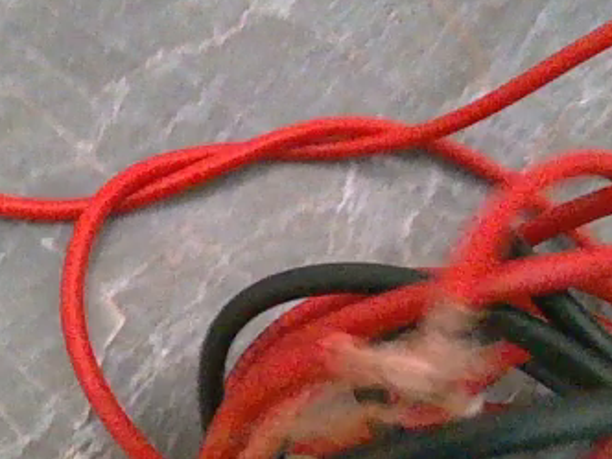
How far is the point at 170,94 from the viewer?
0.118 metres

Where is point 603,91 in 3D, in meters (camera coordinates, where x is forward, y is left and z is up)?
(0.140, -0.055, 0.026)

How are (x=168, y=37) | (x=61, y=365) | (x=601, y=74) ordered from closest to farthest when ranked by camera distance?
(x=61, y=365)
(x=168, y=37)
(x=601, y=74)

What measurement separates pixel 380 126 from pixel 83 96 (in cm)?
4.9

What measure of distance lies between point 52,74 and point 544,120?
8.6 cm

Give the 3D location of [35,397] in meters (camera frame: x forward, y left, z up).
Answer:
(0.098, 0.038, -0.024)

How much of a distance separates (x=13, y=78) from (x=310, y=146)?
0.049m

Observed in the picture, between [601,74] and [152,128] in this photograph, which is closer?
[152,128]

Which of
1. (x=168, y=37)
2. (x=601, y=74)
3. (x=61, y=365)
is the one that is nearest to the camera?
(x=61, y=365)

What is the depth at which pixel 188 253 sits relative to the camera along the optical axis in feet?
0.362

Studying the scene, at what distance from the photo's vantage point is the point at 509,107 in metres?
0.134

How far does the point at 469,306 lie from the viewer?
0.067 meters

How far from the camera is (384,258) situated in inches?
4.66

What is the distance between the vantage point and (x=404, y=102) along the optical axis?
12.9 centimetres

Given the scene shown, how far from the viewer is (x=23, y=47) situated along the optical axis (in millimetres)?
114

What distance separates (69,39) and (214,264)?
0.044m

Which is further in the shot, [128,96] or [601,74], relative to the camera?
[601,74]

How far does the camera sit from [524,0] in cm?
14.2

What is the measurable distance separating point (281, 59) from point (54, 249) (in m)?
0.050

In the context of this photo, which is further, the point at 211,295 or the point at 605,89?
the point at 605,89

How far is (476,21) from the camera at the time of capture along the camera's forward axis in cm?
13.8

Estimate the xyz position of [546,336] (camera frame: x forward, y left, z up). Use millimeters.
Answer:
(70, -22, -10)
